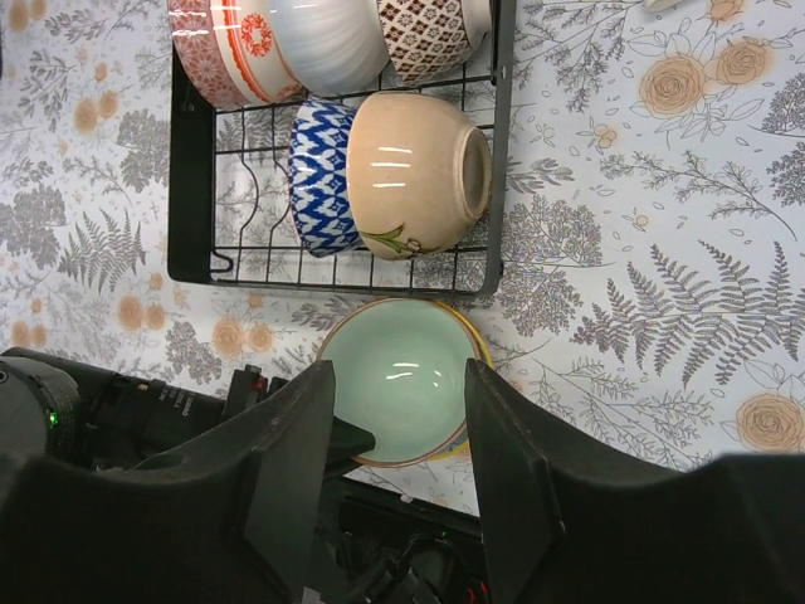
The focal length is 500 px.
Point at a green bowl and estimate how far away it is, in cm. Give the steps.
Location: (398, 352)
Opposite edges: (382, 301), (427, 457)
Span in the image = √((427 − 382)² + (457 − 301)²) = 162 px
True span ≈ 11.2 cm
Distance = focal length × true span / span in the image = 500 × 11.2 / 162 = 34.6 cm
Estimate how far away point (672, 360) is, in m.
0.35
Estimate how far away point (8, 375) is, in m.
0.17
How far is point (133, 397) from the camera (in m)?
0.24
